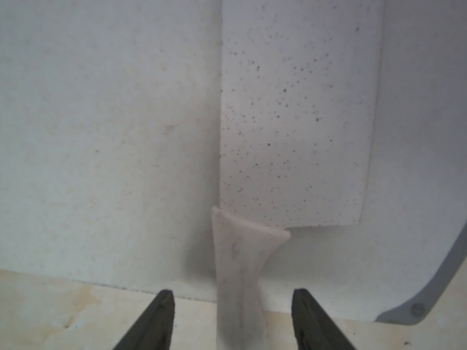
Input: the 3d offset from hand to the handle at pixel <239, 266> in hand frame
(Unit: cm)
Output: 0.3 to the right, 0.3 up, 0.8 forward
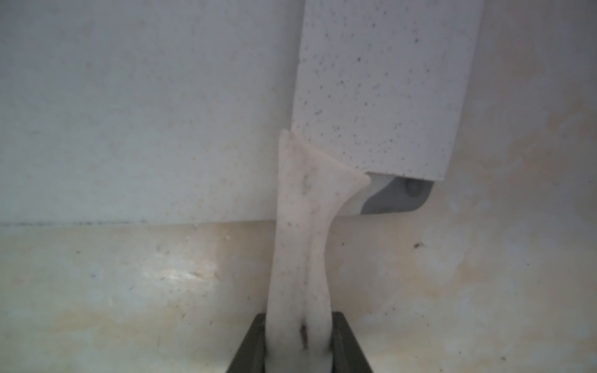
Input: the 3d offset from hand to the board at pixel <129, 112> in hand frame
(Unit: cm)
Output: 5.5 to the left, 7.9 up, 0.8 forward
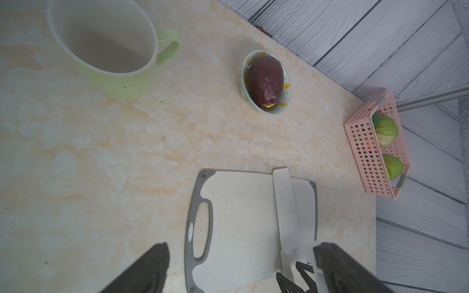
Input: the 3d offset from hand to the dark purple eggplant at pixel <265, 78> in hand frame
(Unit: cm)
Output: 4.8 to the right, 6.6 up, 25.9 forward
